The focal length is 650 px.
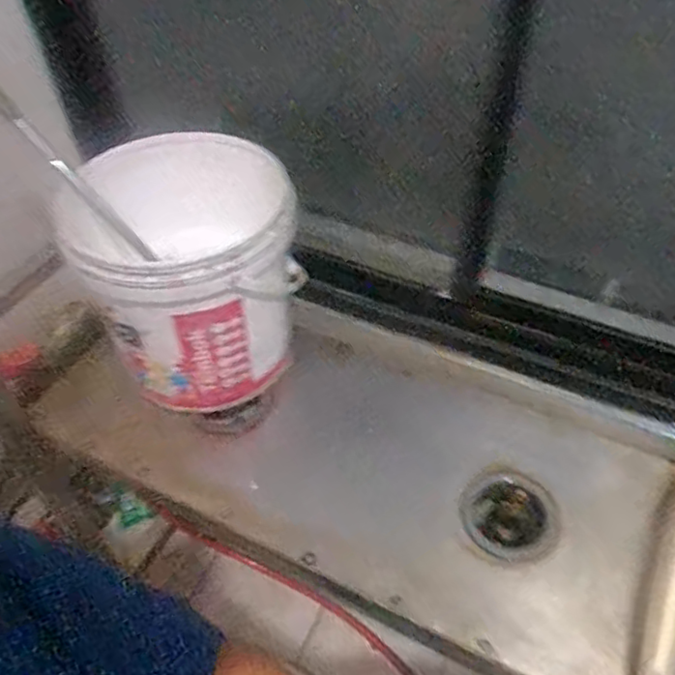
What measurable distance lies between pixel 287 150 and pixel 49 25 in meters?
0.36

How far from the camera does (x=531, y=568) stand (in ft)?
2.70

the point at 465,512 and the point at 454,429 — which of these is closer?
the point at 465,512

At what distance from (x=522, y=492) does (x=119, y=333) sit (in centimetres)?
58.6

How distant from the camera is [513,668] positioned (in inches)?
29.53

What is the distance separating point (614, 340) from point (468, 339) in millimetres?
218

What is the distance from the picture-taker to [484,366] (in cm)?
105.4

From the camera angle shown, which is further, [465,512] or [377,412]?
[377,412]

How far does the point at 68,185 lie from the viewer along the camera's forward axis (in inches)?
35.67

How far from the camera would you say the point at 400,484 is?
42.89 inches

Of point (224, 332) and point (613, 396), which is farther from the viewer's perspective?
point (613, 396)

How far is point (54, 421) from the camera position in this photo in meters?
1.01

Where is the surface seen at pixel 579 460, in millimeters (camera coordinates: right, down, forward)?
(372, 190, 999)

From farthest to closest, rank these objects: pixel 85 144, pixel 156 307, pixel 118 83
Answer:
pixel 85 144 > pixel 118 83 > pixel 156 307

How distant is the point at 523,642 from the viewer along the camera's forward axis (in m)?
0.77

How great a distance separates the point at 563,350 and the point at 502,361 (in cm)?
9.4

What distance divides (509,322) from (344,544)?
1.500ft

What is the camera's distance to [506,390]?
3.439 feet

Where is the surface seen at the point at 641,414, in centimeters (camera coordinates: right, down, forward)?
(45.0, 11.4, 96.1)

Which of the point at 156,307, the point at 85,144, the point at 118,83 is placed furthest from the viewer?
the point at 85,144

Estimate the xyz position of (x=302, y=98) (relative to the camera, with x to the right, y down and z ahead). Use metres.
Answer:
(-0.049, -0.334, 0.905)

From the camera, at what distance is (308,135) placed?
958mm

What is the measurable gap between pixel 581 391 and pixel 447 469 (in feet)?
0.82
